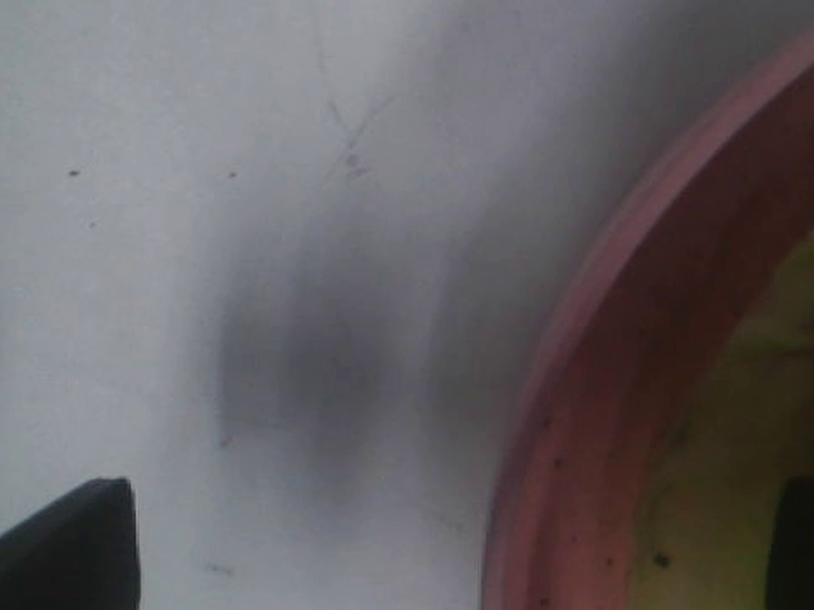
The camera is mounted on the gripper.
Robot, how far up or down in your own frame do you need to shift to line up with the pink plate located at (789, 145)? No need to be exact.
A correction of 5 cm up.
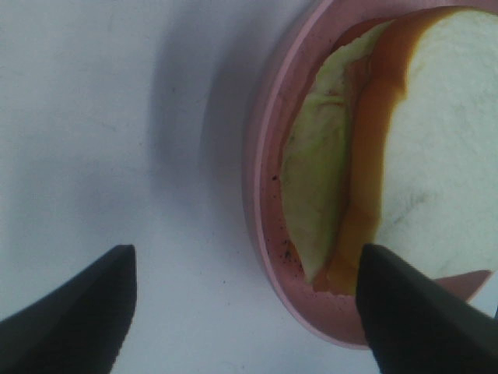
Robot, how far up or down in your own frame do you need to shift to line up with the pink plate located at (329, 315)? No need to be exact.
A correction of 8 cm down.
